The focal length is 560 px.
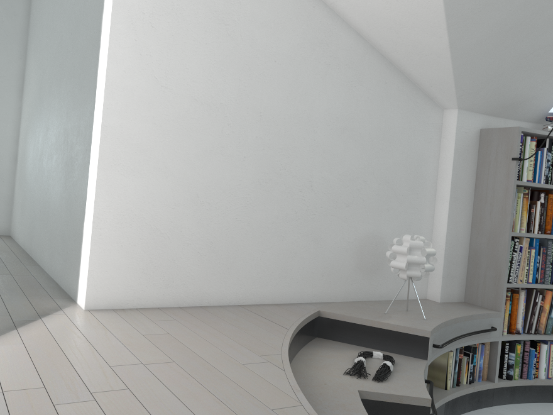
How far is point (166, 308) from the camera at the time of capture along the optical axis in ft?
10.5

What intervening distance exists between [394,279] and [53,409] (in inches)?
115

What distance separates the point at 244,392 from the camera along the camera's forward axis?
2.03 m

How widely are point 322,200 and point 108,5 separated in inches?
70.6

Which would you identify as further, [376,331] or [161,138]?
[376,331]

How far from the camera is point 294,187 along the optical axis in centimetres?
365

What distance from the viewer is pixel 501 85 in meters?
4.06

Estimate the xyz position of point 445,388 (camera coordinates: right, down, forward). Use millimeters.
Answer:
(1160, 1237, 3875)

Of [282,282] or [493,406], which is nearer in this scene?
[282,282]

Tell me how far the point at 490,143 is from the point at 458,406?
194 cm

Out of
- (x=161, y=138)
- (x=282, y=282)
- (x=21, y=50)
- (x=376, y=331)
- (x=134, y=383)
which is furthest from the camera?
(x=21, y=50)

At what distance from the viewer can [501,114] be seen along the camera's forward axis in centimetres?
442

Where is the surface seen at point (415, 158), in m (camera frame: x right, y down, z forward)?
(1.05, -0.37, 4.21)

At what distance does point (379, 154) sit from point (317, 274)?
3.21 feet

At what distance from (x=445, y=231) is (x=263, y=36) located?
2023 millimetres

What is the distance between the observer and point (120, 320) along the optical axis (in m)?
2.85

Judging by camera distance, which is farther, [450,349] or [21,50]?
[21,50]

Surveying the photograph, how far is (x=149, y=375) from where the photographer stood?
82.8 inches

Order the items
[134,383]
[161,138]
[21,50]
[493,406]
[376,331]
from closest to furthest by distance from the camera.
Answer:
[134,383], [161,138], [376,331], [493,406], [21,50]

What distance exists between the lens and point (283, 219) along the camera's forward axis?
11.9 ft

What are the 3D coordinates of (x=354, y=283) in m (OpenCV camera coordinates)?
(0.55, 0.54, 3.98)

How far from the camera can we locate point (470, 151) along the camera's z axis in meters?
4.34

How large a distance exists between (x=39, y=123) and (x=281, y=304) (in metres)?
2.70
